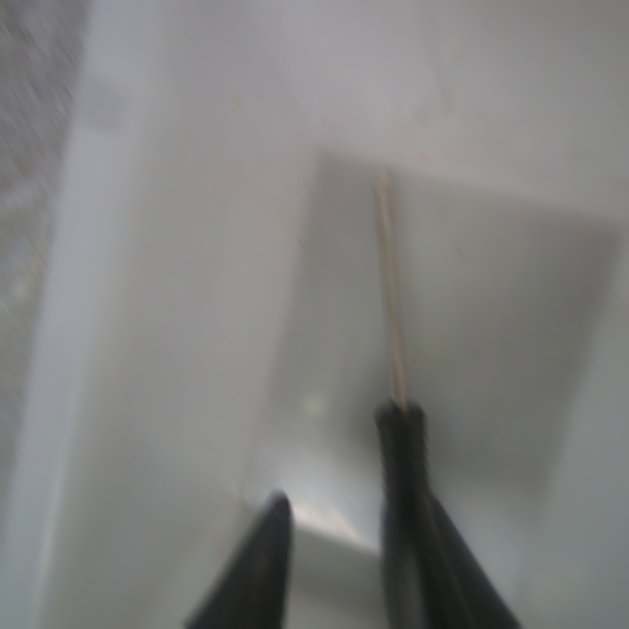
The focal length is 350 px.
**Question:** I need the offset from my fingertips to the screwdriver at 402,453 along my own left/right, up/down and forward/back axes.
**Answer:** right 1.0 centimeters / up 0.7 centimeters / forward 1.4 centimeters

